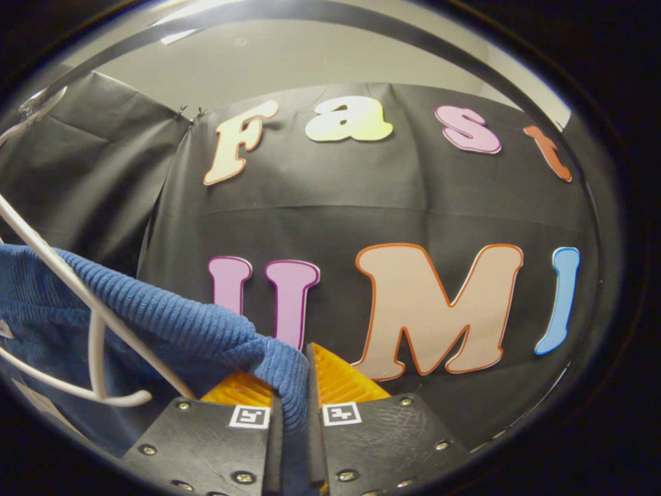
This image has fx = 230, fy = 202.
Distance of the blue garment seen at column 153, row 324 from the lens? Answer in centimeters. 7.6
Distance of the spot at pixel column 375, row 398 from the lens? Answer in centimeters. 7.8
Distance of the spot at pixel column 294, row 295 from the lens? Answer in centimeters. 42.1
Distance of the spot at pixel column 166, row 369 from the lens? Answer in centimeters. 9.2
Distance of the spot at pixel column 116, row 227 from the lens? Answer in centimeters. 42.3
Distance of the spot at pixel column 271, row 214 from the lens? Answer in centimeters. 47.6
